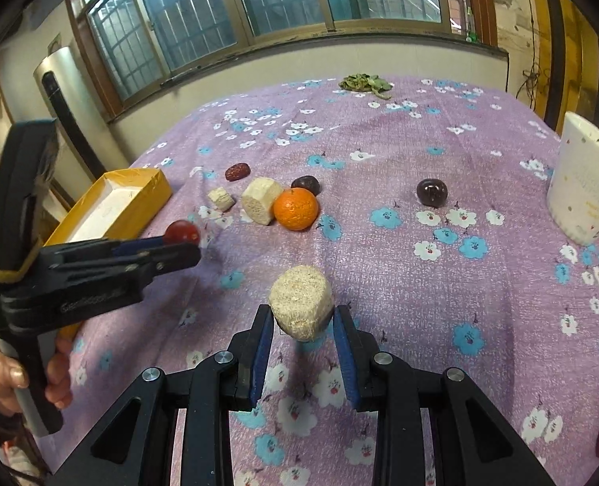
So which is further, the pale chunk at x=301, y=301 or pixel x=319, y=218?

Pixel x=319, y=218

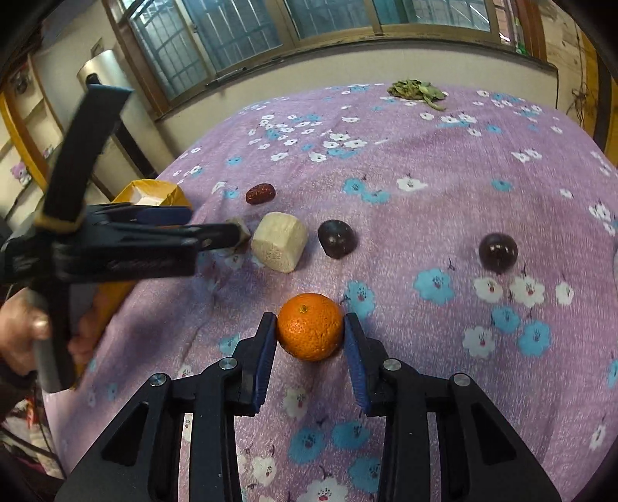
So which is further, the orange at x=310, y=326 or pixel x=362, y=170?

Pixel x=362, y=170

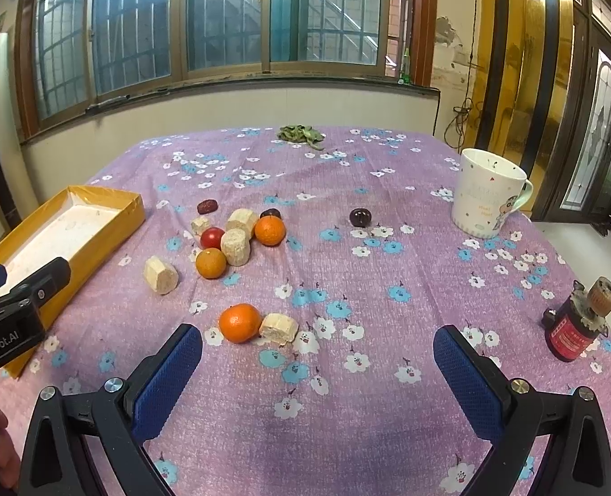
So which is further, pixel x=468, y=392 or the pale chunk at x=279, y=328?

The pale chunk at x=279, y=328

